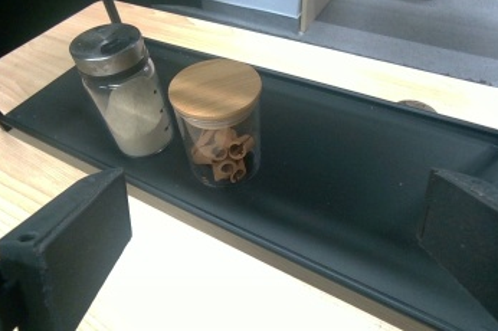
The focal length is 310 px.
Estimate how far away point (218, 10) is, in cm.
167.4
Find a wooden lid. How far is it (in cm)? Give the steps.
Pixel: (216, 88)
Edges: (171, 85), (258, 95)
Span in the image = √((258 − 171)² + (95 − 85)²) = 88 px
Real span ≈ 6.3 cm
Distance = focal length × real span ÷ span in the image = 310 × 6.3 ÷ 88 = 22.2 cm
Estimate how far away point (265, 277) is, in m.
0.224
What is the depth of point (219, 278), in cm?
22.4
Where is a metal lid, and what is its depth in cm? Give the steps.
Pixel: (110, 52)
Edges: (77, 63), (140, 35)
Span in the image = √((140 − 77)² + (63 − 35)²) = 69 px
Real span ≈ 4.9 cm
Distance = focal length × real span ÷ span in the image = 310 × 4.9 ÷ 69 = 22.0 cm
